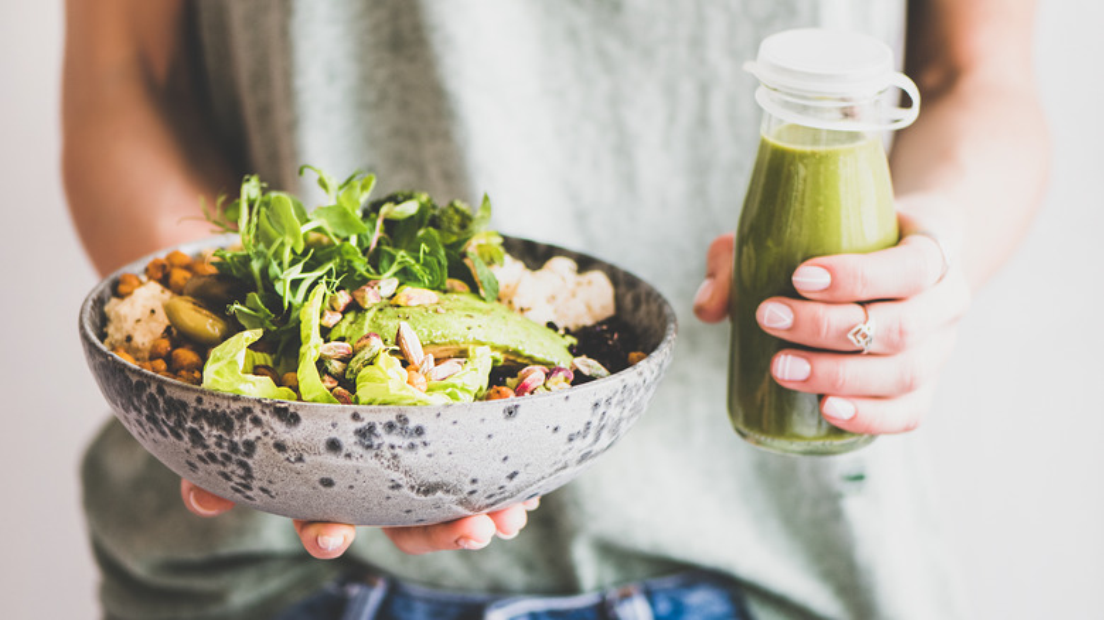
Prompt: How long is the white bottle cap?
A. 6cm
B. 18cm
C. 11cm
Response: A

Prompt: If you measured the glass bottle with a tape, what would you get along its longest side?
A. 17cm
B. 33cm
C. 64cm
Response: A

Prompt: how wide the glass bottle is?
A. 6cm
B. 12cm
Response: A

